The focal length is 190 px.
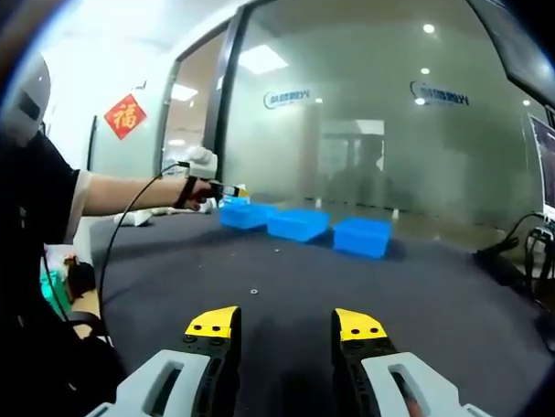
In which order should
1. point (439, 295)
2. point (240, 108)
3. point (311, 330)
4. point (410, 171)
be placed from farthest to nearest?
point (240, 108)
point (410, 171)
point (439, 295)
point (311, 330)

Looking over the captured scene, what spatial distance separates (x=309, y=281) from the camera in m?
0.26

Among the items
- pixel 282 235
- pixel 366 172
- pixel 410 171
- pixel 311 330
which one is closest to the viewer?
pixel 311 330

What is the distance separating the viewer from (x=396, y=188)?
22.26 inches

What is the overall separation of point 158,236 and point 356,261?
1.481 feet

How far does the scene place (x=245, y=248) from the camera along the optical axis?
38.6cm

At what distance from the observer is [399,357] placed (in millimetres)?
46

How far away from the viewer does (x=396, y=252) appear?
0.37m

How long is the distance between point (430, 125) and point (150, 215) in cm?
96.7

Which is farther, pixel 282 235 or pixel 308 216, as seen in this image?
pixel 308 216

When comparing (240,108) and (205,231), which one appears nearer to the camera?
(205,231)

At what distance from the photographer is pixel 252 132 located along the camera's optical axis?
89.7cm

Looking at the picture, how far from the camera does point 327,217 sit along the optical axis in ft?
1.77

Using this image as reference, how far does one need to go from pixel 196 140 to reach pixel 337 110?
133.1 cm

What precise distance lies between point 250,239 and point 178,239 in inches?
6.81

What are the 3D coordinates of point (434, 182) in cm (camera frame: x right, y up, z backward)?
(51.5, 9.6, -48.1)

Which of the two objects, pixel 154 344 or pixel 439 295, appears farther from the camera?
pixel 439 295

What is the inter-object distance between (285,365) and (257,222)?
0.47 metres

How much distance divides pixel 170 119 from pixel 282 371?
81.02 inches

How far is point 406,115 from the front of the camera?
0.51 metres

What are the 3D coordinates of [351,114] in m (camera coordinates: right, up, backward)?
(0.270, 0.354, -0.624)

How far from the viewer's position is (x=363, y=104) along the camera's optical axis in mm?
592

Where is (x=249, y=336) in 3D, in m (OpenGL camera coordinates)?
(-0.027, -0.114, -0.146)
